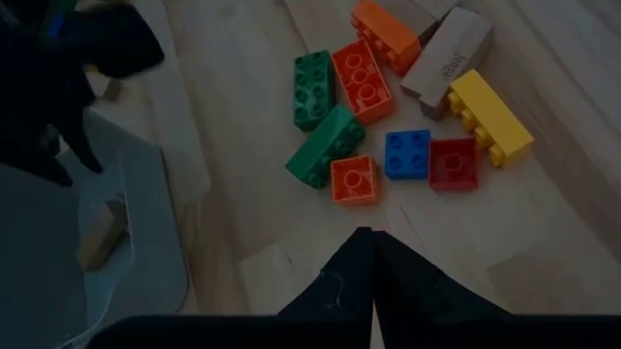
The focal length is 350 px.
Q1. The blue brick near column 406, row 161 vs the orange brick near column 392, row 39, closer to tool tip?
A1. the blue brick

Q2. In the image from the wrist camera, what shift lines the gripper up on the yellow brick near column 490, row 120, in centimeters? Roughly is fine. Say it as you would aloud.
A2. right: nine centimetres, up: one centimetre

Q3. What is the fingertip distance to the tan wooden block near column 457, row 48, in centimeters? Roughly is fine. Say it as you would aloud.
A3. twenty centimetres

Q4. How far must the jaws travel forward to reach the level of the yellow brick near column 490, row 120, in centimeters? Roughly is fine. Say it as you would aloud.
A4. thirteen centimetres

